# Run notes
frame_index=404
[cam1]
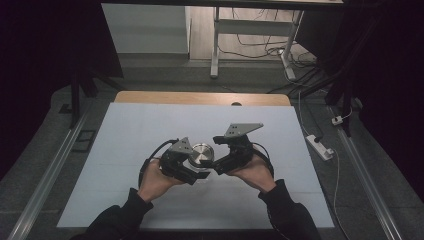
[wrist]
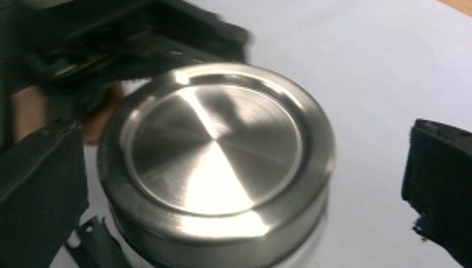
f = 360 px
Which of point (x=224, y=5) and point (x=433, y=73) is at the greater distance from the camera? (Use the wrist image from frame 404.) Probably point (x=224, y=5).
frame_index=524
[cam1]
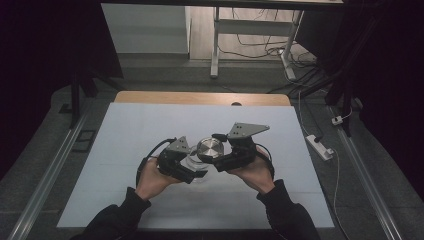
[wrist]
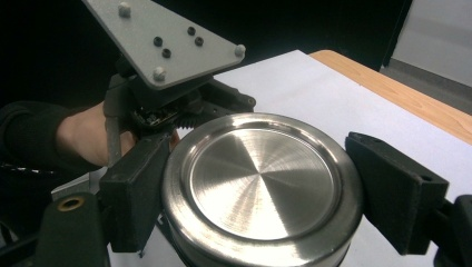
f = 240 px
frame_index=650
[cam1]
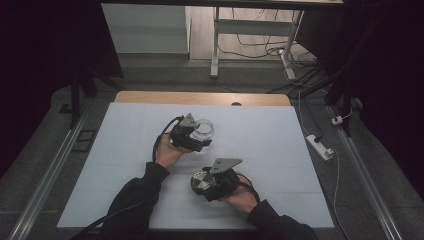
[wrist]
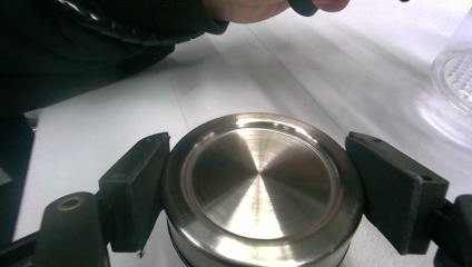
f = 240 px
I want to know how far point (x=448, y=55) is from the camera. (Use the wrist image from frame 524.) That's 55.9 inches.
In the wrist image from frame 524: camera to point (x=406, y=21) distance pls It's 60.3 inches away.
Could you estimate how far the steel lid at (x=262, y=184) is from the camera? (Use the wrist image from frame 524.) I'd say 3.1 inches.
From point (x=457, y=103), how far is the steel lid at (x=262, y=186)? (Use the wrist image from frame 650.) Close to 6.7 inches.
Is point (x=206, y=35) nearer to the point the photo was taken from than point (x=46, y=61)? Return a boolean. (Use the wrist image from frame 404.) false
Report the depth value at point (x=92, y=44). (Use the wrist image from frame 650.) 6.5 inches or so.
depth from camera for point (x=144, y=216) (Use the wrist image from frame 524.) I'd say 2.8 inches.
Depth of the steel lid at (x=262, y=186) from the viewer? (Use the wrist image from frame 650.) Roughly 3.1 inches.
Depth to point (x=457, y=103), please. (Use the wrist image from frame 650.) The camera is 6.5 inches from point (x=457, y=103).
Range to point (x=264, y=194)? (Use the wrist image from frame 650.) It's 3.0 inches away.
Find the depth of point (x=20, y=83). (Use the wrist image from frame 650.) I'd estimate 7.2 inches.
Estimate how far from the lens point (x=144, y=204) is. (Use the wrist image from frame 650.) Roughly 2.8 inches.
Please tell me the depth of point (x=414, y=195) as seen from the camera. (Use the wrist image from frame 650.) About 2.5 inches from the camera.
